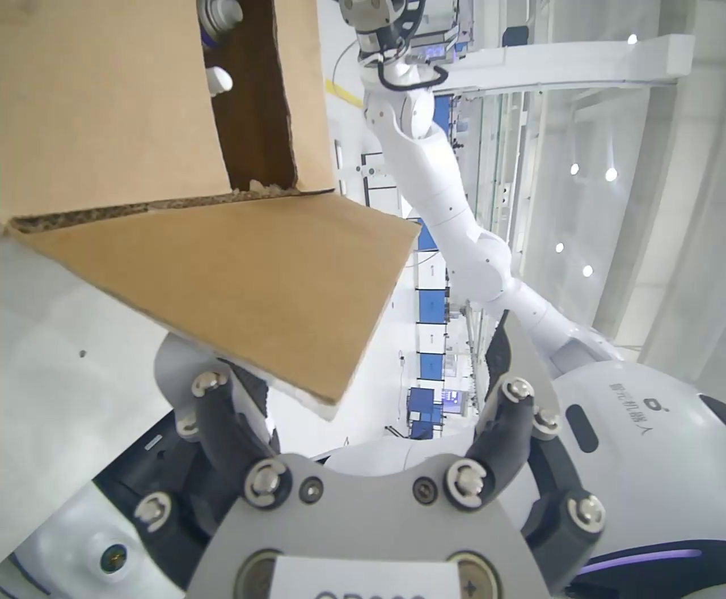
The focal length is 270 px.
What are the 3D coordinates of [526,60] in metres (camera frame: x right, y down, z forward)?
(2.520, -3.895, 4.103)

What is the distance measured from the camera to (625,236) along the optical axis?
483.9 cm

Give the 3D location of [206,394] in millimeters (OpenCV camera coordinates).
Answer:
(-48, 28, 77)

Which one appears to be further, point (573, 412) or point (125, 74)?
point (573, 412)

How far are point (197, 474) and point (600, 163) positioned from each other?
704.3 cm

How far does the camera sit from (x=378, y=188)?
9.779 ft

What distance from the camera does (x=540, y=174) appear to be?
6010mm

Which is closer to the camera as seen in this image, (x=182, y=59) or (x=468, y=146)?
(x=182, y=59)

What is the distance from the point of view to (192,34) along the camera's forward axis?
0.126 metres

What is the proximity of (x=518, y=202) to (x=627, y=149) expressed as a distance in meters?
2.330

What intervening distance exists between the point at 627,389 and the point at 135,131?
0.502 meters

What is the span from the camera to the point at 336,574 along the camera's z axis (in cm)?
4.5

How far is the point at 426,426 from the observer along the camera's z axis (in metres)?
6.377

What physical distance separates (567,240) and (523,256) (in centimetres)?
106.6

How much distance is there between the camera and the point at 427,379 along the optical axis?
674.7 centimetres

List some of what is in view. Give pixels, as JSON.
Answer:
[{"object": "white-capped bottle", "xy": [218, 79]}]

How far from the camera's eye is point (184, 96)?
0.433 ft
